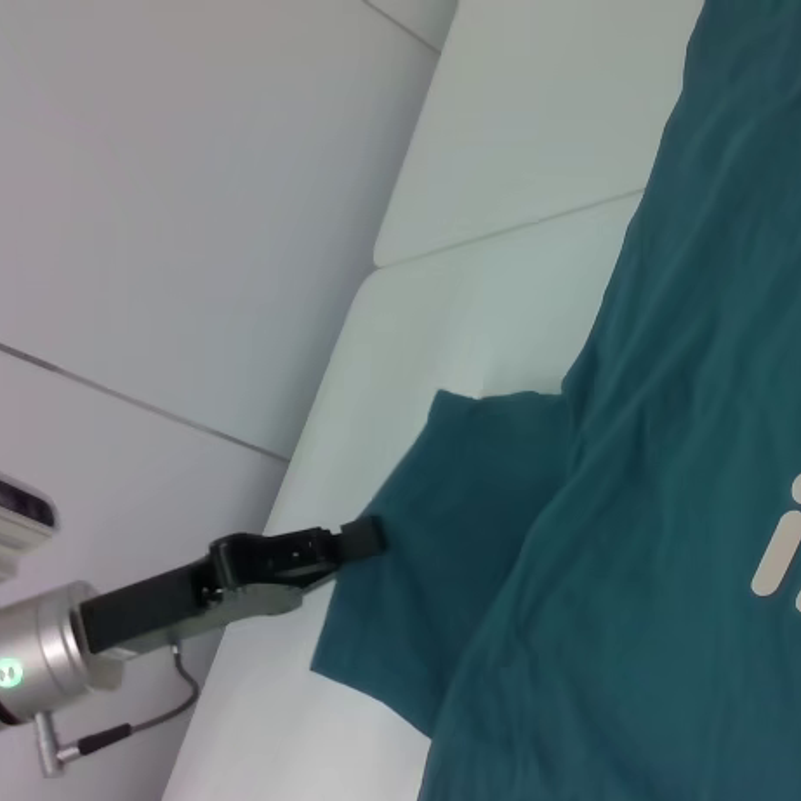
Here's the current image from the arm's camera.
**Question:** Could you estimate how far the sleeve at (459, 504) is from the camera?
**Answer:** Around 558 mm

